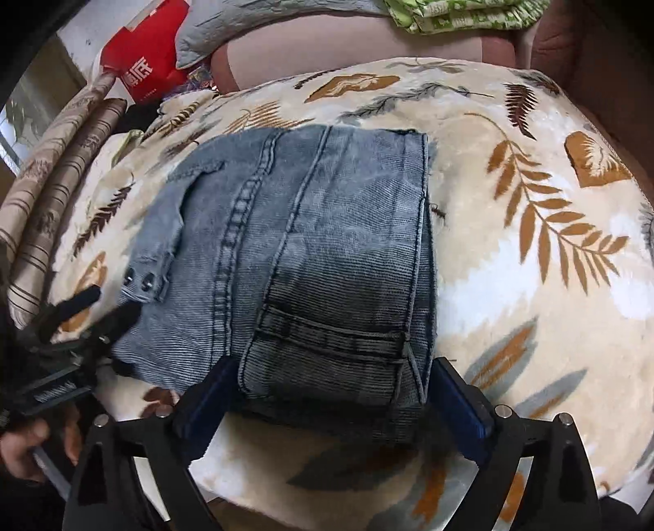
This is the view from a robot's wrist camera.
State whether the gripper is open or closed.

The gripper is open, with its two jaws spread apart.

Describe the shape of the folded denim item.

It is roughly rectangular.

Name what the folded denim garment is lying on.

A leaf-print blanket

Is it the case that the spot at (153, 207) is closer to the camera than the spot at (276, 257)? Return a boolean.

false

